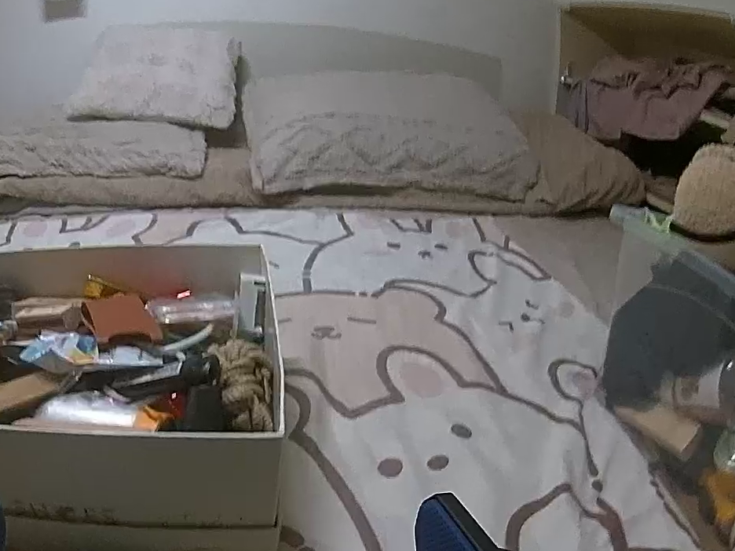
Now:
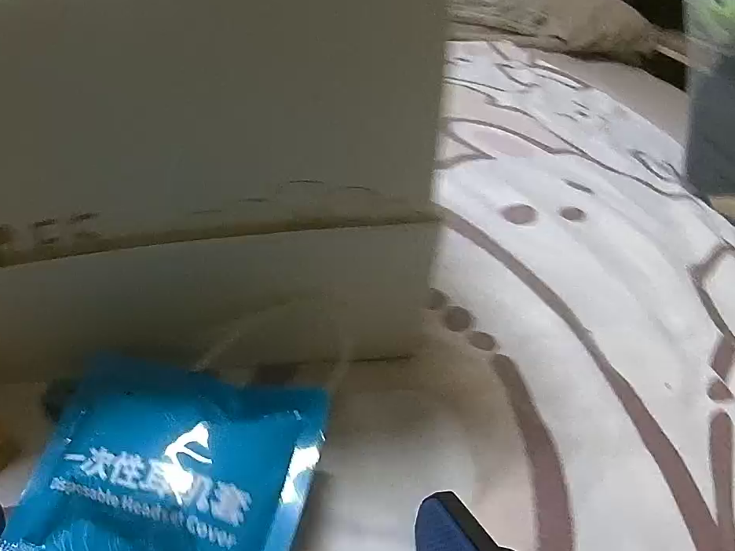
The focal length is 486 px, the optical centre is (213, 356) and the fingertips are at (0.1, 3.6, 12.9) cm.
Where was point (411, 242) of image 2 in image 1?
[264, 536]
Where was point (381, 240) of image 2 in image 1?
[248, 534]
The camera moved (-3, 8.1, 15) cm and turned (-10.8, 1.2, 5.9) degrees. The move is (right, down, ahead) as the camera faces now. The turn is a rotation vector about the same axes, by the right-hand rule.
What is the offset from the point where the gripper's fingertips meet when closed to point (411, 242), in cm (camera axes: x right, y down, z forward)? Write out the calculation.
In image 1: (264, 536)
Lens distortion: too large to triangulate
Depth by eye ≈ 13.7 cm
Right of the camera ≈ 6.0 cm
Down from the camera ≈ -3.5 cm
From the fingertips = (right, down, depth) - fingertips = (6.0, -3.5, 13.7) - (0.1, 3.6, 12.9) = (5.9, -7.1, 0.8) cm
Would the fingertips close on that exact spot? no
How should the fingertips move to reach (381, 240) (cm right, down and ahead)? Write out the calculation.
In image 1: (248, 534)
Lens distortion: too large to triangulate
Depth by eye ≈ 13.6 cm
Right of the camera ≈ 5.0 cm
Down from the camera ≈ -3.5 cm
From the fingertips = (right, down, depth) - fingertips = (5.0, -3.5, 13.6) - (0.1, 3.6, 12.9) = (4.9, -7.1, 0.7) cm
Would the fingertips close on that exact spot? no
